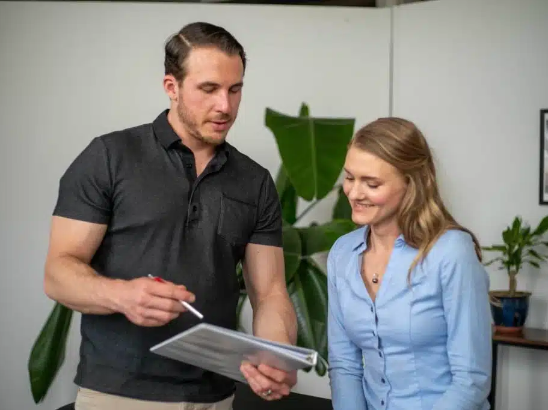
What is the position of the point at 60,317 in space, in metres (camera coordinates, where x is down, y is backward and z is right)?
(0.57, -3.91, -1.07)

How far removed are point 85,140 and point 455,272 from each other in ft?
10.0

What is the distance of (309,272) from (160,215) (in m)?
1.97

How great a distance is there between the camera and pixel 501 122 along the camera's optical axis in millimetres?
4441

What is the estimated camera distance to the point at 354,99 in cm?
462

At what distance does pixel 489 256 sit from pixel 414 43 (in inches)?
53.0

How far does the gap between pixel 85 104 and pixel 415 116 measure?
1.94m

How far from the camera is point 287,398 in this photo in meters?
4.09

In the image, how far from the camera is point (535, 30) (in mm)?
4325

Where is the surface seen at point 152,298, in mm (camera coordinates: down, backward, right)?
(192, -1598, -250)

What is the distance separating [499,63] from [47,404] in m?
3.22

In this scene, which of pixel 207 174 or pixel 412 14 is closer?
pixel 207 174

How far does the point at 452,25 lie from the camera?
456cm

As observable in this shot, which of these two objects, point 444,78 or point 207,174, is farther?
point 444,78

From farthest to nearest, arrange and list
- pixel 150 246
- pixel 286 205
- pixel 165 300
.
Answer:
pixel 286 205
pixel 150 246
pixel 165 300

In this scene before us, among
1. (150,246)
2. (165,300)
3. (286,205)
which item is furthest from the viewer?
(286,205)

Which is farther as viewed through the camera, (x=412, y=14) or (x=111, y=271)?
(x=412, y=14)

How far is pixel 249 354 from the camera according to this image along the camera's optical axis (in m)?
1.59

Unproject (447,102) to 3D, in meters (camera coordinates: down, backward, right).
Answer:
(-0.61, -4.58, 1.03)

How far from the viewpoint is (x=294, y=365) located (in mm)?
1603

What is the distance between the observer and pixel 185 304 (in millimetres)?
1594

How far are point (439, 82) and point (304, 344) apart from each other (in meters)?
1.85

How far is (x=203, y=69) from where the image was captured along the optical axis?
1955 millimetres
